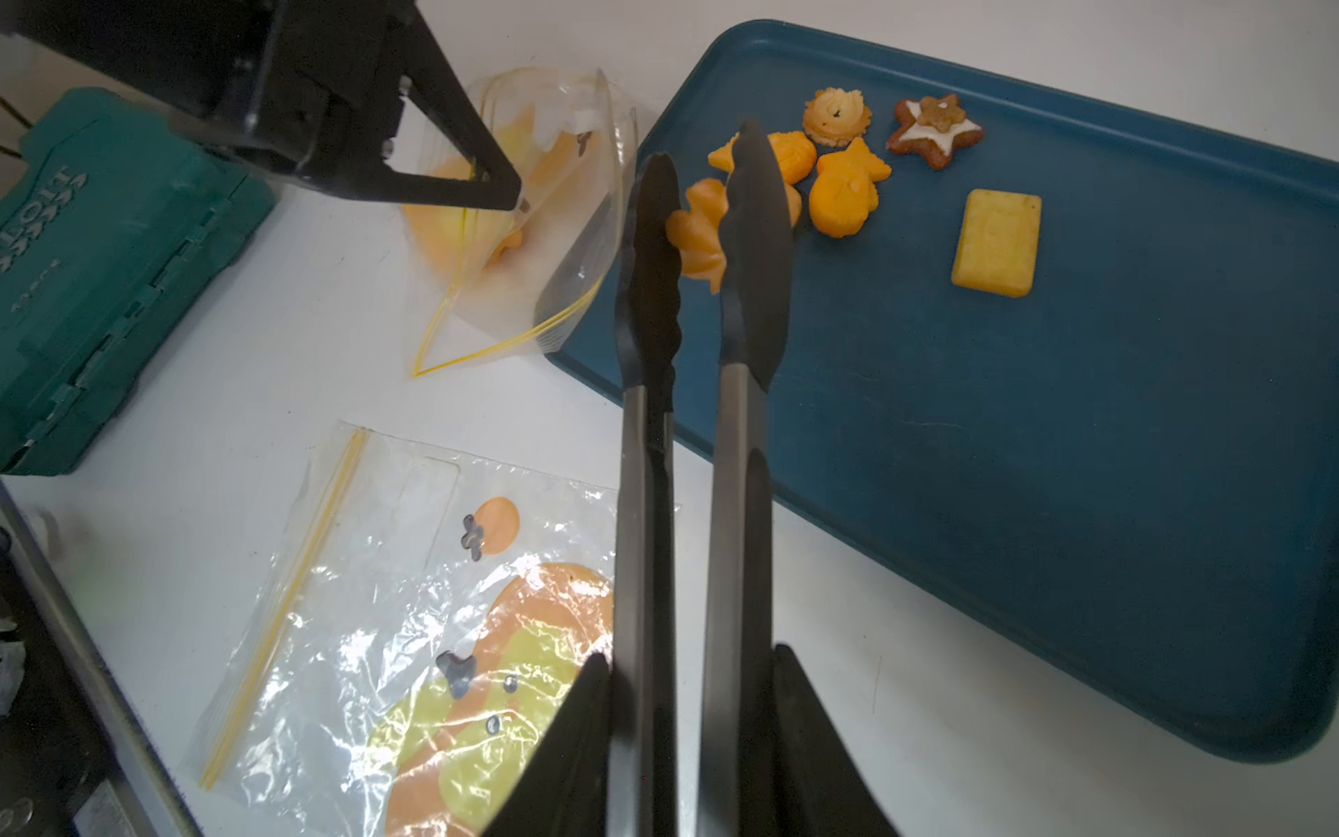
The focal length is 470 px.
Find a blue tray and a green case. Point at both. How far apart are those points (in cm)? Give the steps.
Blue tray: at (1071, 451), depth ~ 21.7 cm
Green case: at (127, 216), depth ~ 31.0 cm
Difference in the image plane ~ 56.4 cm
Depth difference = 31.0 - 21.7 = 9.3 cm
Straight-line distance = sqrt(difference in the image plane**2 + depth difference**2) = sqrt(56.4**2 + 9.3**2) = 57.2 cm
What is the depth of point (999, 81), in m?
0.28
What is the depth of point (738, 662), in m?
0.08
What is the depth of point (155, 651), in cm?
26.9
